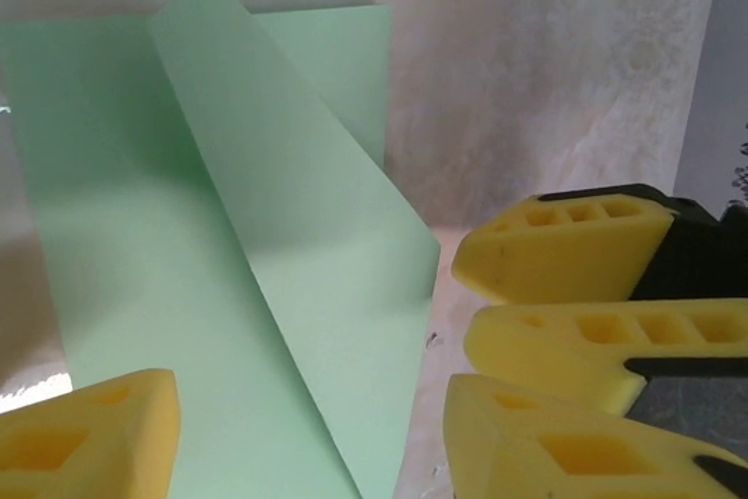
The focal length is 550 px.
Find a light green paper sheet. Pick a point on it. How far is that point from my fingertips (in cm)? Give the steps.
Where the fingertips would meet: at (312, 397), depth: about 9.4 cm
Light green paper sheet: at (155, 289), depth: about 11.3 cm
Ahead = object depth - fingertip depth = 11.3 - 9.4 = 1.9 cm
Right of the fingertips: about -3.3 cm
Down from the fingertips: about -1.5 cm
Total distance = sqrt(ahead^2 + right^2 + down^2) = sqrt(1.9^2 + (-3.3)^2 + (-1.5)^2) = 4.1 cm
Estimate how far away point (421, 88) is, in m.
0.170
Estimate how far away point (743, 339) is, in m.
0.102
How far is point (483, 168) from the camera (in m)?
0.212
